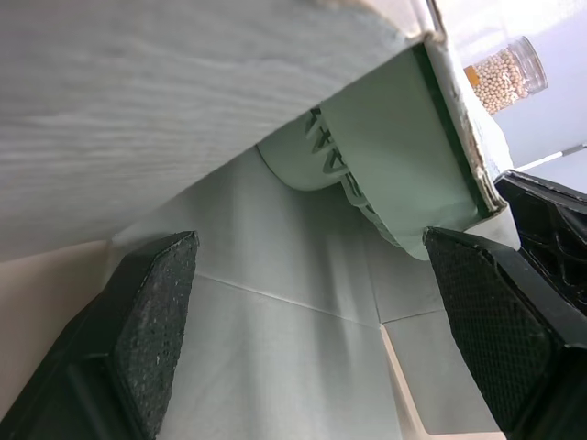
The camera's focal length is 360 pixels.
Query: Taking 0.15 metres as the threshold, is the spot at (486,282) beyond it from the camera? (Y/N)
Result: N.
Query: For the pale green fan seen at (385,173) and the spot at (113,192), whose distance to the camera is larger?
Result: The pale green fan seen at (385,173).
